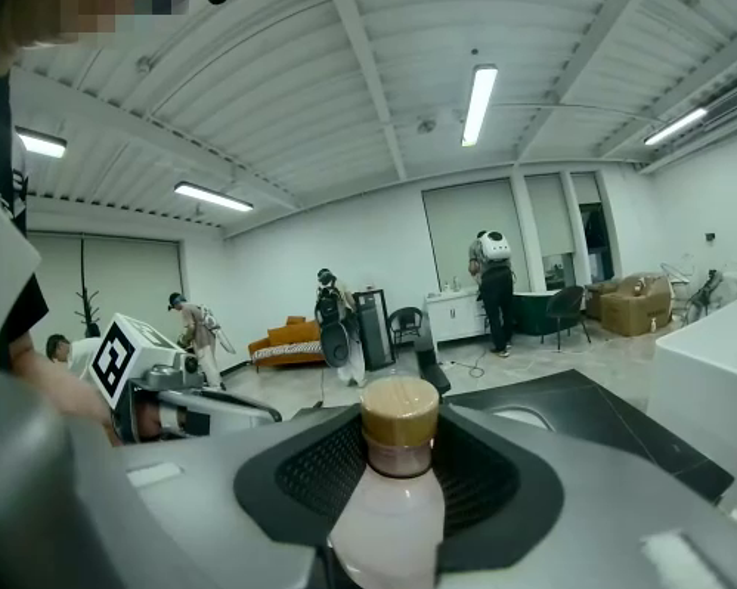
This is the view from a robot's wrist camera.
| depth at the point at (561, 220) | 2.87 m |
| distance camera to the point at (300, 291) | 4.04 m |
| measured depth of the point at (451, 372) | 2.23 m |
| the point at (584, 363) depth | 1.47 m |
